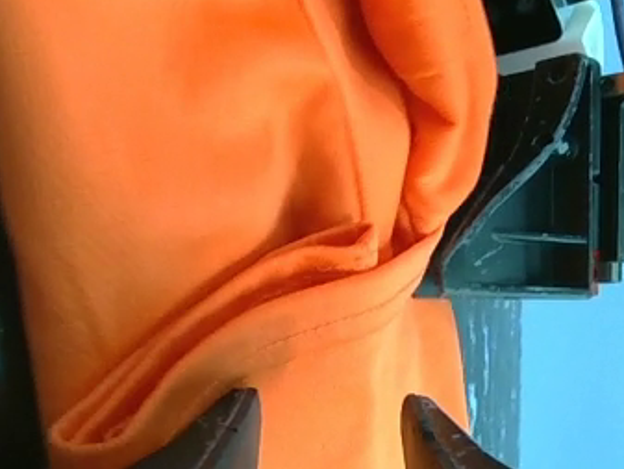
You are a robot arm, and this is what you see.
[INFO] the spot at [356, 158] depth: 166 mm
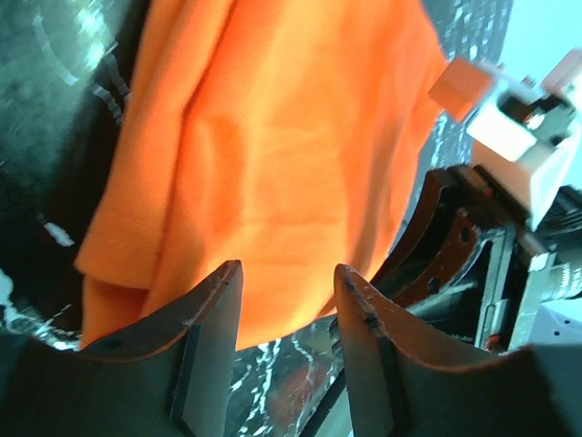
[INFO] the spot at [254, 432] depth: 269 mm
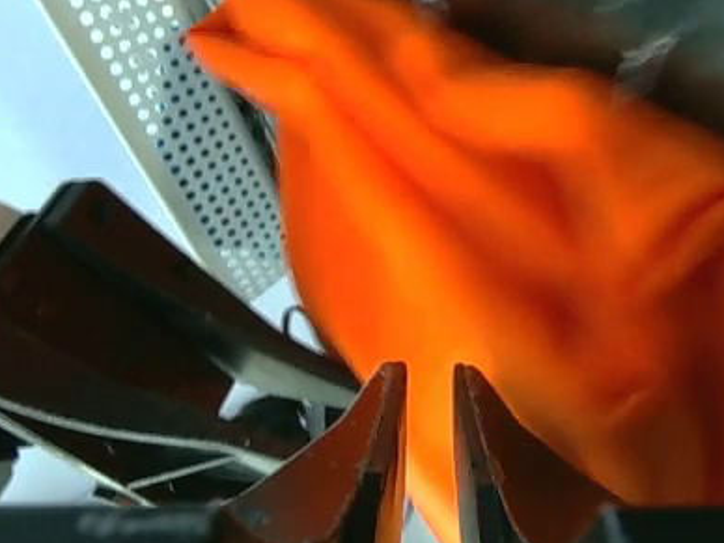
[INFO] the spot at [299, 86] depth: 158 mm
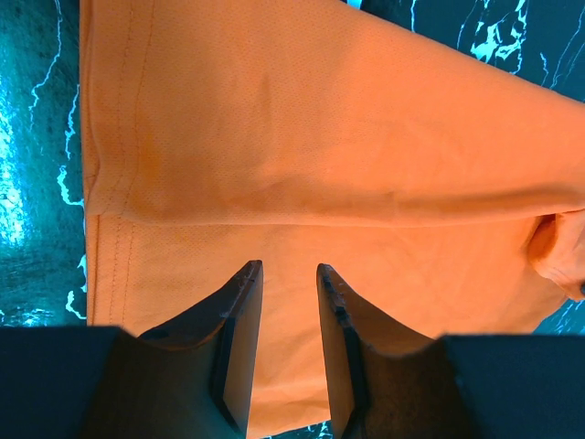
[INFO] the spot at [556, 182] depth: 309 mm
